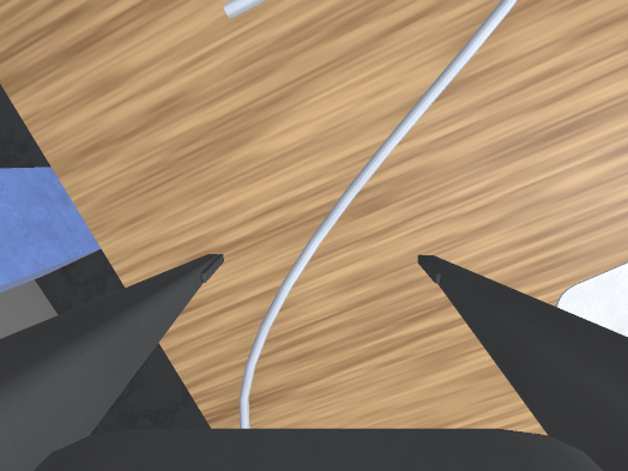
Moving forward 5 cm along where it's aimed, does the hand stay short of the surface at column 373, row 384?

no

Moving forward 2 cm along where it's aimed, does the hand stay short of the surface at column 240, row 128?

yes

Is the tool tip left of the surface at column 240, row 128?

no

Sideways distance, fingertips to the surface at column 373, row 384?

right by 3.2 cm

